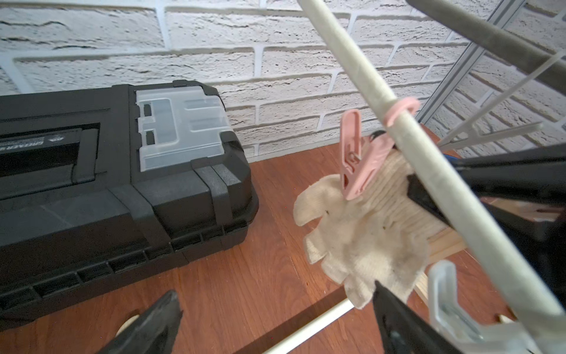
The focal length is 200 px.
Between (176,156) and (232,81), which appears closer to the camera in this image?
(176,156)

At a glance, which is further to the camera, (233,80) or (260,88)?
(260,88)

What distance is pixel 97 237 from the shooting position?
0.600 feet

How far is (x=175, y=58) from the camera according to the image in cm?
28.8

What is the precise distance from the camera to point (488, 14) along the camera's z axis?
45.9 centimetres

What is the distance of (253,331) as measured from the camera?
0.277 metres

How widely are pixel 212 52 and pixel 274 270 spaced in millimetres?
334

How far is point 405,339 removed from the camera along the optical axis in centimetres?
7.3

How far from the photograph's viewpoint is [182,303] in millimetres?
90

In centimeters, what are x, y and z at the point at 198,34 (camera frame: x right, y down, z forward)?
(-11.2, -19.5, 27.9)

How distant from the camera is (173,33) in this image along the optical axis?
0.877 ft

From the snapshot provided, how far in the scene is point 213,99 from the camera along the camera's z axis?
0.864ft

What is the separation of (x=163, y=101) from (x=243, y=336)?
30.8cm

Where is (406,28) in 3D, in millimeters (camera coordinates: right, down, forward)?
(263, -296, 407)

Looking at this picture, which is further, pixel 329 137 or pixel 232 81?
pixel 329 137

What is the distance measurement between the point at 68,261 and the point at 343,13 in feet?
1.589

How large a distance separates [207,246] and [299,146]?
0.339 metres

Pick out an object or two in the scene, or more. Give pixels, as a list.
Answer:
- off-white glove [361, 236]
- hanger bar [429, 159]
